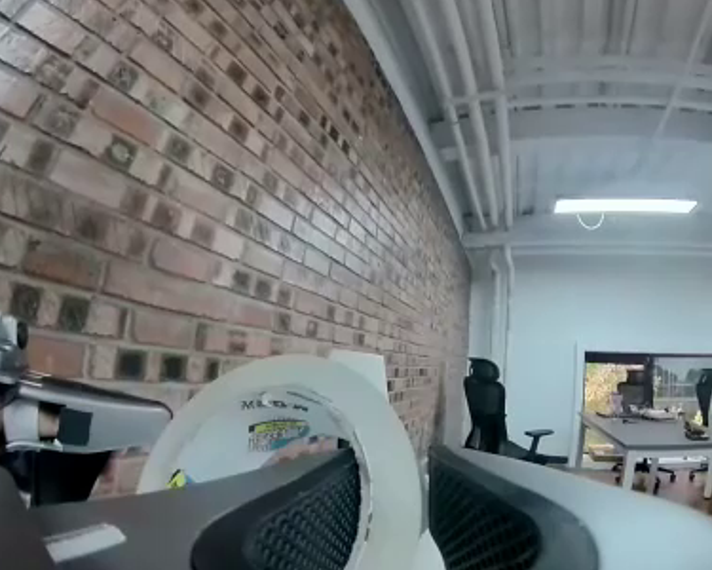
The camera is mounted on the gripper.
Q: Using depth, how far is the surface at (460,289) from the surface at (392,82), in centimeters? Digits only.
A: 203.9
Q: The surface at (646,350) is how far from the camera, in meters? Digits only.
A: 2.178
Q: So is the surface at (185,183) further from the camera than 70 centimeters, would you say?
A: No.
